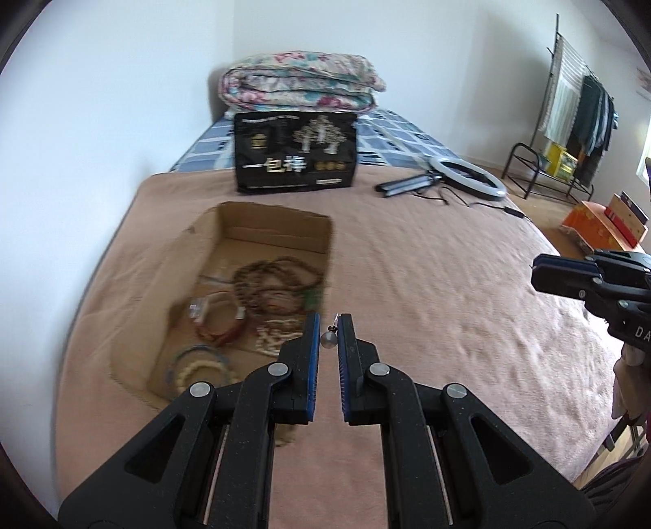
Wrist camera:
(1) Give a pixel on the pearl earring, and its distance along the optical axis in centimeters. Answer 'none' if you can't see it.
Solution: (328, 337), 13.3 cm
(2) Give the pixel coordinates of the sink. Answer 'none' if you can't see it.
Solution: none
